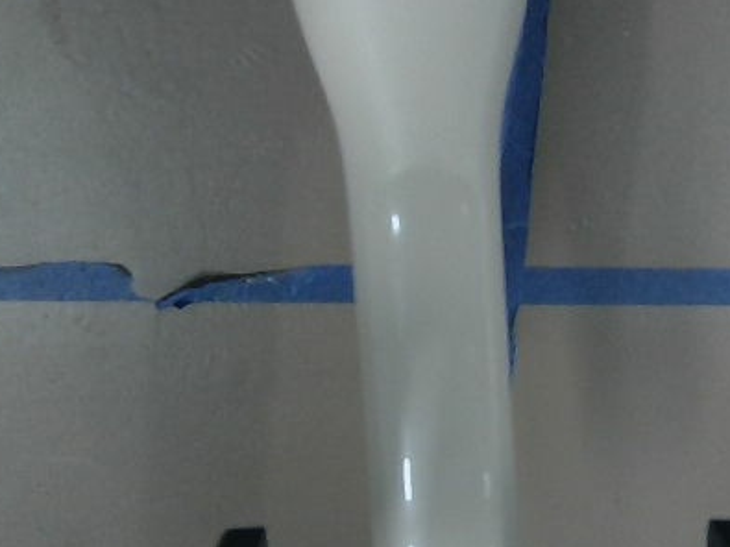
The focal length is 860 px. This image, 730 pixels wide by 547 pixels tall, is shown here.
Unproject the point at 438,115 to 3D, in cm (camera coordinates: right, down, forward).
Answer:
(1.1, -2.3, 12.3)

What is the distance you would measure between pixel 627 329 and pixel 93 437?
134 mm

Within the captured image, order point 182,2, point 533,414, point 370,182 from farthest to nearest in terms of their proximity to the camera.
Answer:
1. point 533,414
2. point 182,2
3. point 370,182

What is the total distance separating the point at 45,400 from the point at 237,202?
0.234 feet

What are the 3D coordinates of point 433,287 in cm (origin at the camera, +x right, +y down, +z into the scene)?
(1.0, 0.2, 12.9)

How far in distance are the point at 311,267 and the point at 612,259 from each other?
0.069 metres

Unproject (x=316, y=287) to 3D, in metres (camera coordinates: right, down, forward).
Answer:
(-0.011, 0.003, 0.199)

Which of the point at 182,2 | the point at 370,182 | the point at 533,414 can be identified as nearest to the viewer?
the point at 370,182

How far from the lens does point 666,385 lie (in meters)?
0.212

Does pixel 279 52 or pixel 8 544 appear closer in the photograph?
pixel 279 52

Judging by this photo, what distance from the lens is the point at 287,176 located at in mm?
187

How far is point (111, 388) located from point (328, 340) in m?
0.054

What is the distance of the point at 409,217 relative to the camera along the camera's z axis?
0.127 m

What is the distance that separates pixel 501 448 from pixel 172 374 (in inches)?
3.95

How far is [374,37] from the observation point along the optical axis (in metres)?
0.120

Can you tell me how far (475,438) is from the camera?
0.437 feet

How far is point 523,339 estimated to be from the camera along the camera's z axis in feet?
0.673

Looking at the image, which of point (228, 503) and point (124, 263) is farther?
point (228, 503)

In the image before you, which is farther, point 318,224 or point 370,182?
point 318,224

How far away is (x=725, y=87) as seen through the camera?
0.176 metres

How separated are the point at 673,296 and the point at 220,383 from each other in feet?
0.362

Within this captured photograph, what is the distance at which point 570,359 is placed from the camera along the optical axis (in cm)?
20.8

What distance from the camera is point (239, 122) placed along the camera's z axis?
0.181 meters
